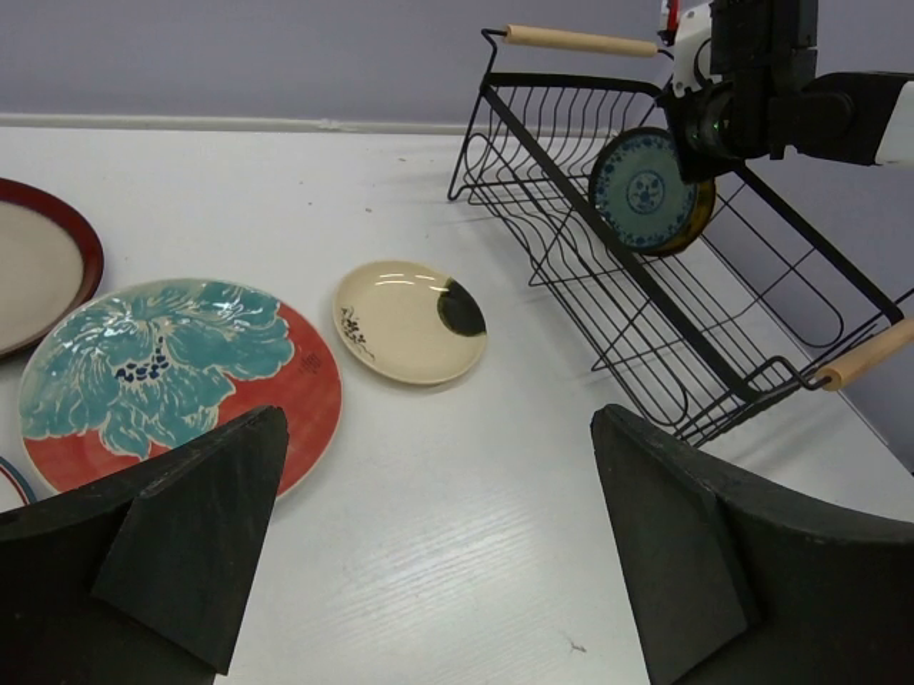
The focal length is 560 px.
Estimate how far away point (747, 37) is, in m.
0.415
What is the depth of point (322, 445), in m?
0.415
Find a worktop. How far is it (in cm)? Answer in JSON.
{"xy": [457, 600], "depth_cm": 40.3}
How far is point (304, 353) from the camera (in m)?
0.462
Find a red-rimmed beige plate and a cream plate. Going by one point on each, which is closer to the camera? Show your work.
Red-rimmed beige plate: pixel (36, 264), depth: about 43.8 cm
Cream plate: pixel (407, 320), depth: about 54.5 cm
Depths: 43.8 < 54.5
Answer: red-rimmed beige plate
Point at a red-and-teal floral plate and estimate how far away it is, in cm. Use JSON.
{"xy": [159, 363], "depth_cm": 42.2}
